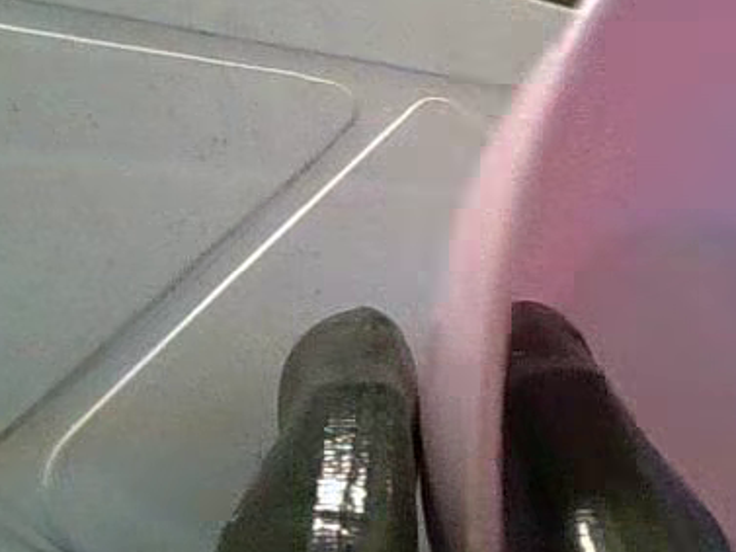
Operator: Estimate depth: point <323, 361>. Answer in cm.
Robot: 8.2 centimetres
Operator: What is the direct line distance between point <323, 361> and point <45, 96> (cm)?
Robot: 5.4 centimetres
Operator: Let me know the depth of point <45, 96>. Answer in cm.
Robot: 10.5 centimetres
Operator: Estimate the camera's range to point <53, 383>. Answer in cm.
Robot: 9.3 centimetres
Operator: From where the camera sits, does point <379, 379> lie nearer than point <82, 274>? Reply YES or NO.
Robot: YES
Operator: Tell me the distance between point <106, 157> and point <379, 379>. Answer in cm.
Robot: 5.4 centimetres
